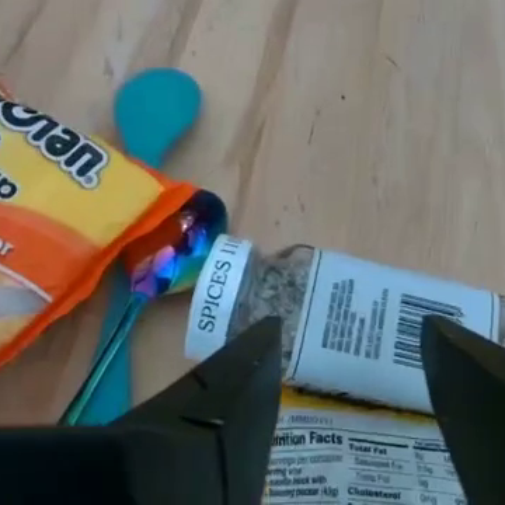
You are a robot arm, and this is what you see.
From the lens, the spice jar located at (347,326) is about 13.8 centimeters away.
